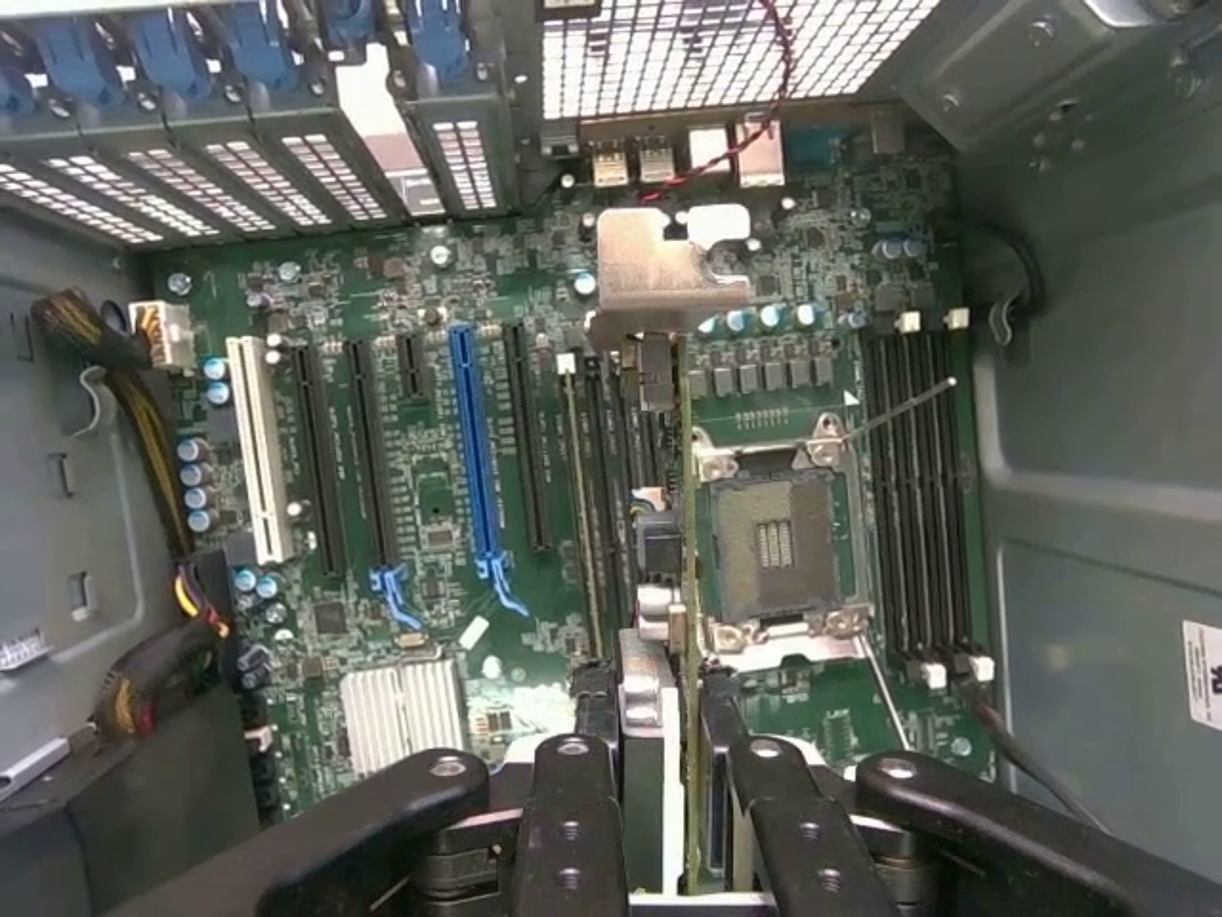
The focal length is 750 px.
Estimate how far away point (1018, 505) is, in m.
0.295
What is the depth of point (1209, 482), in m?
0.209
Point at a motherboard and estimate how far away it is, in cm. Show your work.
Pixel: (422, 472)
Opposite edges: (200, 543), (972, 452)
Span in the image = √((972 - 200)² + (543 - 452)²) = 777 px
Physical span ≈ 31.4 cm
Depth = focal length × physical span / span in the image = 750 × 31.4 / 777 = 30.3 cm
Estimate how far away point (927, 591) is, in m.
0.315
